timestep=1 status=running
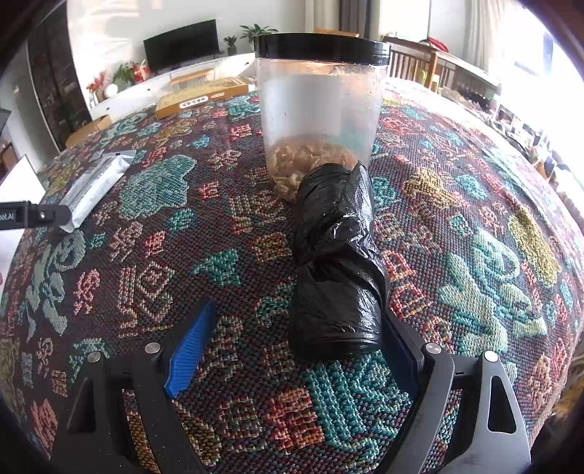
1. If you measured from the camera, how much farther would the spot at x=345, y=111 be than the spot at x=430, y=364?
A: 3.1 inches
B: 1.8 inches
B: 1.8 inches
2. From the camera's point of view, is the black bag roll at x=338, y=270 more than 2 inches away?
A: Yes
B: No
A: Yes
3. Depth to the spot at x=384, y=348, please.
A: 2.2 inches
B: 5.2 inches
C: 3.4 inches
C: 3.4 inches
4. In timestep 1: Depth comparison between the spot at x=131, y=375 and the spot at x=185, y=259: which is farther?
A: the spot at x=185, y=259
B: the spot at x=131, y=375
A: the spot at x=185, y=259
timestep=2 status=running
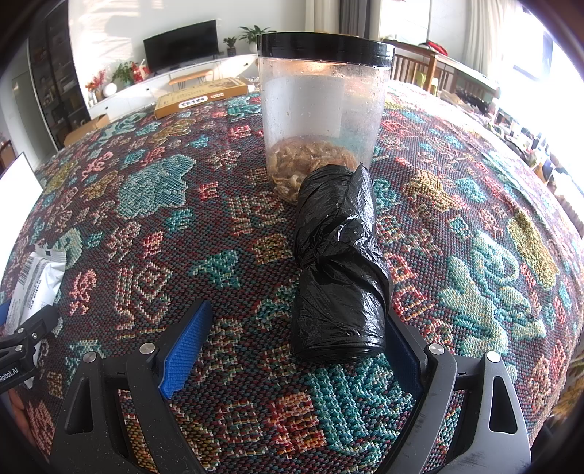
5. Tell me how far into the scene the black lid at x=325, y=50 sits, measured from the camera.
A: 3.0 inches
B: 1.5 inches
A: 3.0 inches
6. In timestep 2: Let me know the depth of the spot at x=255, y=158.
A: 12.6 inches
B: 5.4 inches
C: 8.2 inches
C: 8.2 inches
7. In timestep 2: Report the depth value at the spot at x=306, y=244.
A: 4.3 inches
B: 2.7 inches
A: 4.3 inches
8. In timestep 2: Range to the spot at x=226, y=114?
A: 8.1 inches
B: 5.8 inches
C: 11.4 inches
C: 11.4 inches
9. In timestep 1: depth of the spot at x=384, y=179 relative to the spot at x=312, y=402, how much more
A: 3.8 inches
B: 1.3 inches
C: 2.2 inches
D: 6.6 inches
A: 3.8 inches
